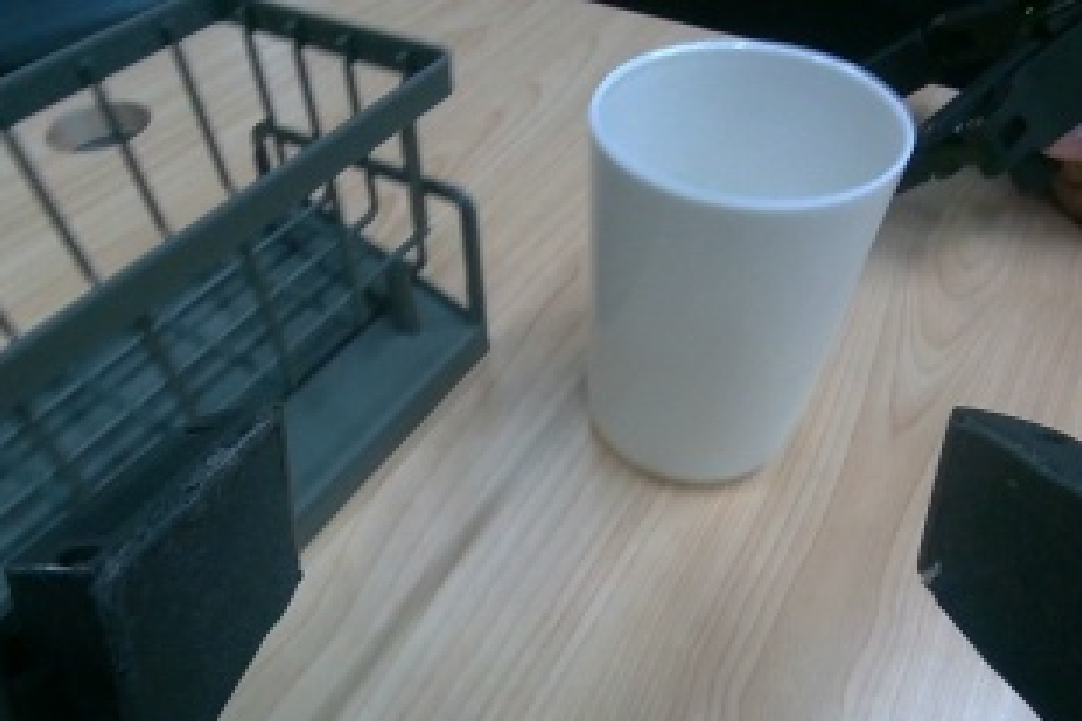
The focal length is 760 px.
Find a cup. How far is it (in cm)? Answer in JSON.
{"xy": [754, 138], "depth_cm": 20.5}
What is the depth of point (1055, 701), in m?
0.077
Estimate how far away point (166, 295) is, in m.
0.149
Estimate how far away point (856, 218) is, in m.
0.157
